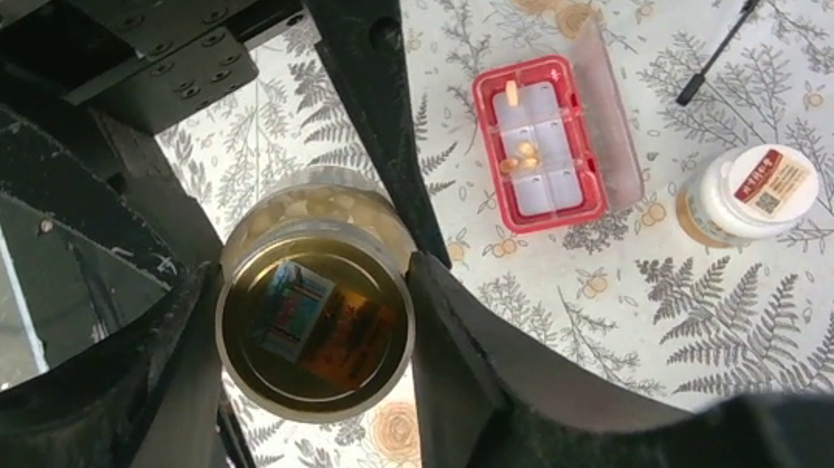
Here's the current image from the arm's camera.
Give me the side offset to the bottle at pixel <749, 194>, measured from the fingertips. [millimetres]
right: 212 mm
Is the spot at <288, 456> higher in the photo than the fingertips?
no
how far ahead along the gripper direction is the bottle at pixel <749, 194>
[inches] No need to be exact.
roughly 5 in
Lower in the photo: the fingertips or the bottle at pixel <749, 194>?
the fingertips
